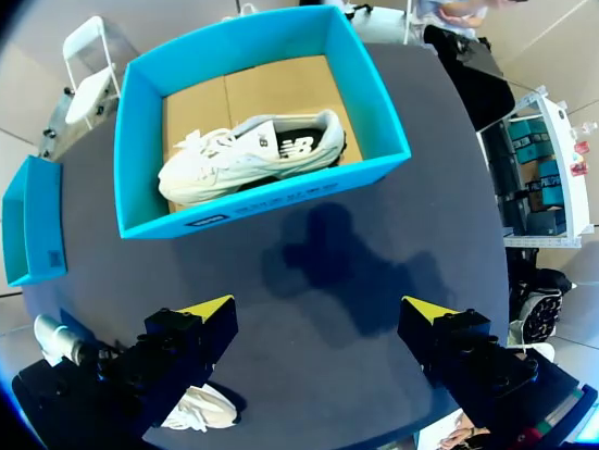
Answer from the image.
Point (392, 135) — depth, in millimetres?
Approximately 252 millimetres.
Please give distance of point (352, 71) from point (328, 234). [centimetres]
Approximately 27 centimetres.
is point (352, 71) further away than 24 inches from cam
No.
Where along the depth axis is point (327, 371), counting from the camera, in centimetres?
Approximately 36 centimetres.
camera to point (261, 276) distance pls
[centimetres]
Approximately 37 centimetres.
